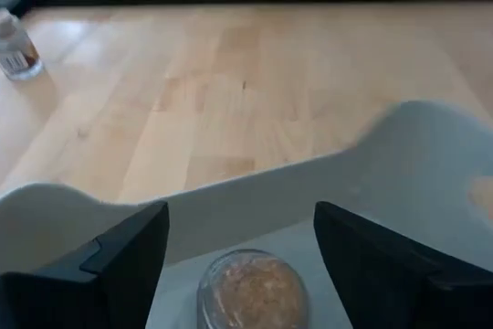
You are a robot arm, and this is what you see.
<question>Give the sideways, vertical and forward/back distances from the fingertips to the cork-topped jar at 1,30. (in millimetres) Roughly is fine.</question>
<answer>220 left; 83 up; 219 forward</answer>
